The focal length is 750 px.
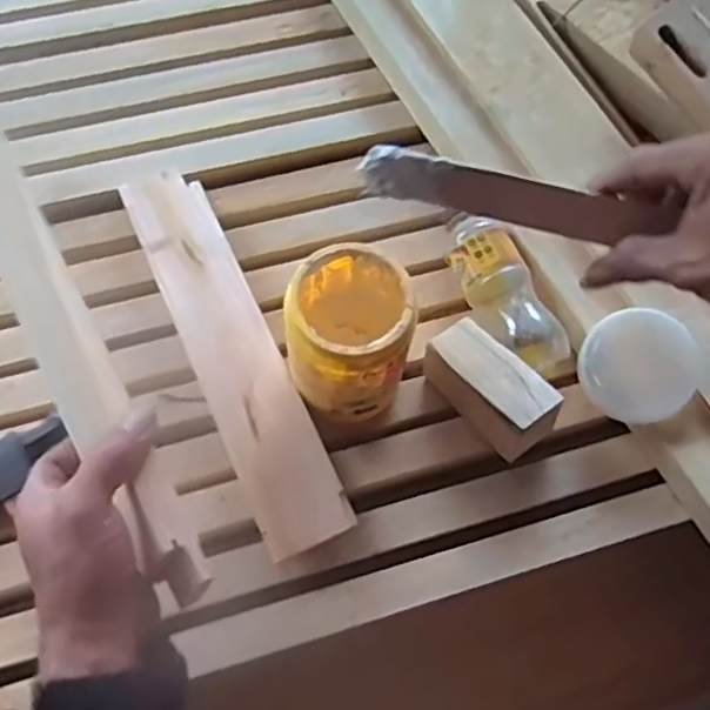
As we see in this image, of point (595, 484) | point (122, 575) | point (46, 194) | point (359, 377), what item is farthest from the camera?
point (46, 194)

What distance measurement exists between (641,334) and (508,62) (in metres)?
0.294

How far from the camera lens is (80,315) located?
0.444 meters

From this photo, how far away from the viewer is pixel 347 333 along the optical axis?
1.939 ft

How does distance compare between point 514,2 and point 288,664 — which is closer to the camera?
point 288,664

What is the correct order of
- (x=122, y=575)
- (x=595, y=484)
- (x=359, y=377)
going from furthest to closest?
(x=595, y=484)
(x=359, y=377)
(x=122, y=575)

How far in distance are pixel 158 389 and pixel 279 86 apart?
1.183 feet

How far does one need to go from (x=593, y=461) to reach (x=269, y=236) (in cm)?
34.1

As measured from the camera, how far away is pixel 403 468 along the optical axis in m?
0.611

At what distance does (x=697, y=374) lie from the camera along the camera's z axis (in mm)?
594

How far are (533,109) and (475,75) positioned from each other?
0.063 metres

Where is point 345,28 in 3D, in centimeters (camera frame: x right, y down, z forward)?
(-1.0, -33.4, 76.5)

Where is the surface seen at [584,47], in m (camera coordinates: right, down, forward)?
(0.229, -0.306, 0.745)

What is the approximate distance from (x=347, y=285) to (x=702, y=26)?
38.1 cm

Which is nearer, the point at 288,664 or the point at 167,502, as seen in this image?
the point at 167,502

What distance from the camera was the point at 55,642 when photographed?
367 mm

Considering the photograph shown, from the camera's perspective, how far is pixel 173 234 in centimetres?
66.1

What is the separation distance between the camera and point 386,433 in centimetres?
63.3

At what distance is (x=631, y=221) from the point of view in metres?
0.420

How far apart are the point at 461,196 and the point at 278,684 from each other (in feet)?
1.493

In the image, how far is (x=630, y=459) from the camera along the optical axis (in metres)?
0.618

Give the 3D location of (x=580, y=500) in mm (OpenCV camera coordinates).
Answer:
(182, 118, 605)

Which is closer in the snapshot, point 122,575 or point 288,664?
point 122,575
